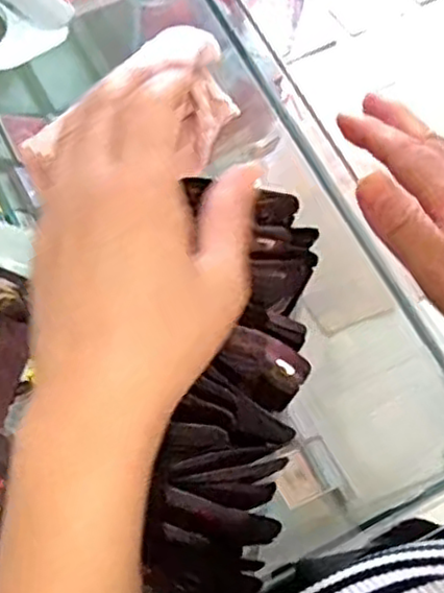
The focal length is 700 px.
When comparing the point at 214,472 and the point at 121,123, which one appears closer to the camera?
the point at 121,123

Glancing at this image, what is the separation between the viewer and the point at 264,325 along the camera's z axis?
43.2 centimetres

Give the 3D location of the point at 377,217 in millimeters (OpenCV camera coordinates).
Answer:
(73, -35, 361)

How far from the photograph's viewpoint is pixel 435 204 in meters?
0.366

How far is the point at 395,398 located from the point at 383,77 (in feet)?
4.929

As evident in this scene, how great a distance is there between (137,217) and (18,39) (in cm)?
42.7

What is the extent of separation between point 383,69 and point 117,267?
197.8cm

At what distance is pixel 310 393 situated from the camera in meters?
0.821

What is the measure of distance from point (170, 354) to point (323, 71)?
1.837 meters

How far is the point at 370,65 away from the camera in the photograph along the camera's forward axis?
207.4 centimetres

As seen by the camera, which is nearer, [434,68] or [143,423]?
[143,423]

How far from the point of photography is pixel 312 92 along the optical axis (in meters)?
1.931

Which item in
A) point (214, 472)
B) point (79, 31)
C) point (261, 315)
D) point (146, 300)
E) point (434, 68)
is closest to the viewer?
point (146, 300)

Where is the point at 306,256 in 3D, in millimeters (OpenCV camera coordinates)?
(51, -23, 455)

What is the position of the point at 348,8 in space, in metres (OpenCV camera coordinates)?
(0.319, -0.737, 2.052)

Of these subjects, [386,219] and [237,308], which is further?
[386,219]

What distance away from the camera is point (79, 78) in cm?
99.7

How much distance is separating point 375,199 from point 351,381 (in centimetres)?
47.7

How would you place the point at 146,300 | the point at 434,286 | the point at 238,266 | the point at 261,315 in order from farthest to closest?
the point at 261,315 > the point at 434,286 > the point at 238,266 > the point at 146,300

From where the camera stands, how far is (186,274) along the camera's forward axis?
0.893ft

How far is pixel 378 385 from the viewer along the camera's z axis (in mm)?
800

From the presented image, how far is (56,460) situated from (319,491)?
0.569m

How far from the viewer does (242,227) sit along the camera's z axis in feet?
0.993
